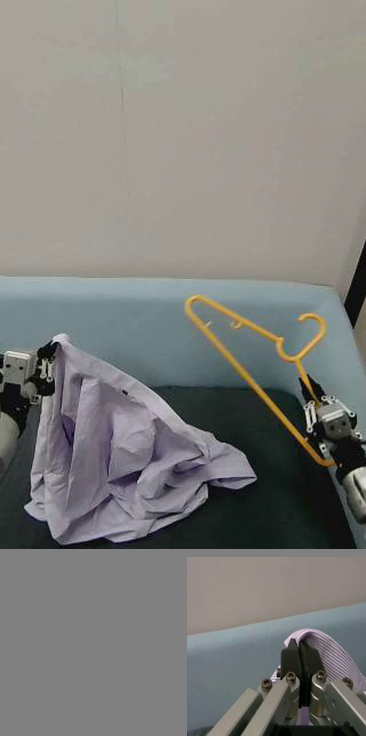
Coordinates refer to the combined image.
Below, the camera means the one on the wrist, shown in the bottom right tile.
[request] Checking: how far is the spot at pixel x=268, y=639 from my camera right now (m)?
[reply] Depth: 0.549 m.
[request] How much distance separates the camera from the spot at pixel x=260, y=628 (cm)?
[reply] 56.7 cm, roughly.
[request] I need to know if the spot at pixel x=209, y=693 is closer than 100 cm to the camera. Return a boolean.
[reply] true
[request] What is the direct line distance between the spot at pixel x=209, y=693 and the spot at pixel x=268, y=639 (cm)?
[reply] Approximately 39.4 cm.
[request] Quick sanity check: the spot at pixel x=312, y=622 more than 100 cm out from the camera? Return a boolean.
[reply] false
